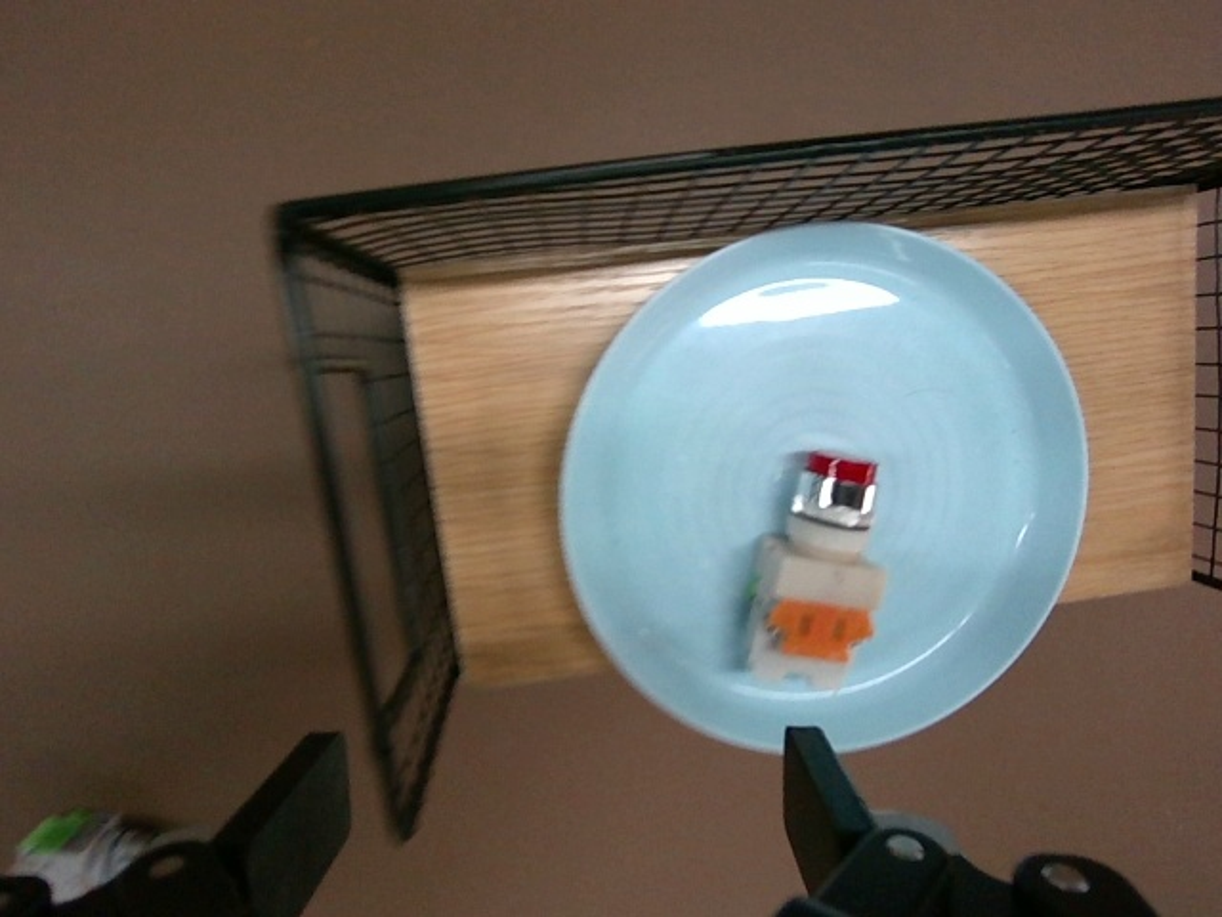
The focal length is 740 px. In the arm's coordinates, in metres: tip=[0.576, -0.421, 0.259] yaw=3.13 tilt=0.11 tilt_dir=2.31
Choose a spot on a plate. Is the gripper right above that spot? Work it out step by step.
Plate: pixel (860, 339)
Going straight down, the gripper lands at: (565, 572)
Error right in the image ≈ 0.112 m
Error up in the image ≈ 0.088 m
Image right, in the arm's axes = (cos(yaw), sin(yaw)) = (cos(3.13), sin(3.13)) = (-1.000, 0.012)
Image up, in the arm's axes = (-sin(yaw), cos(yaw)) = (-0.012, -1.000)
Move = error right × image right + error up × image up = 0.112 × (-1.000, 0.012) + 0.088 × (-0.012, -1.000) = (-0.113, -0.087) m
Goal = tip + move = (0.576, -0.421) + (-0.113, -0.087) = (0.463, -0.508) m
Distance to move = √((-0.113)² + (-0.087)²) = 0.143 m
Lined up (within 0.02 m)? 0.143 ≥ 0.02, so no
